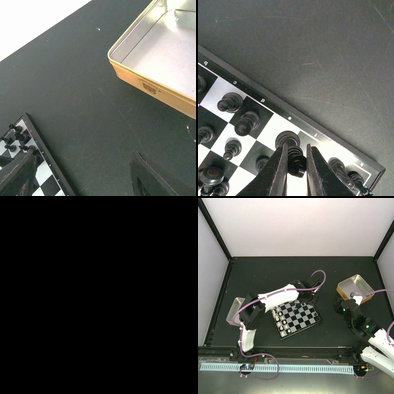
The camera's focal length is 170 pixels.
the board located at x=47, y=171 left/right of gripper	left
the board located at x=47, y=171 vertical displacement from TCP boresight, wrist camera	down 17 cm
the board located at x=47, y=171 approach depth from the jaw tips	14 cm
